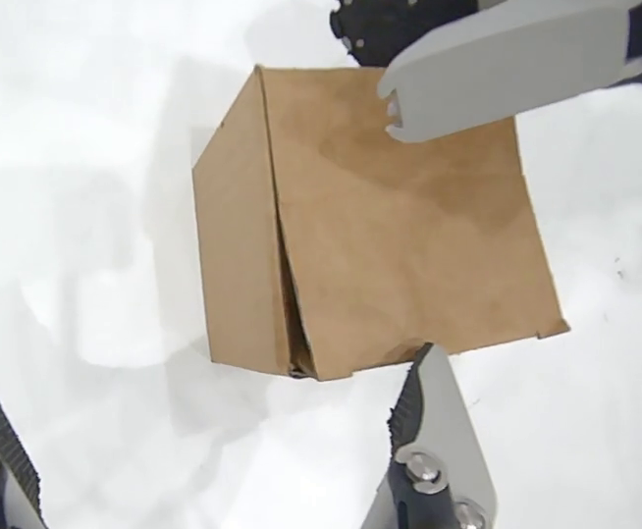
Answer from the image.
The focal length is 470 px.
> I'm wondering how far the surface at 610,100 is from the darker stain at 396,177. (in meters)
0.240 m
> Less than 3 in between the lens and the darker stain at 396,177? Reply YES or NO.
NO.
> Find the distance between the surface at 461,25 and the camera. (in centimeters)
11.5 cm, roughly.
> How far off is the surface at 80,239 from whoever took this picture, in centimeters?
About 17.2 cm.
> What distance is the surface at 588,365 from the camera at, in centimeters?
It's roughly 28.6 cm from the lens.
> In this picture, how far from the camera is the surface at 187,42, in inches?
It's 8.0 in away.
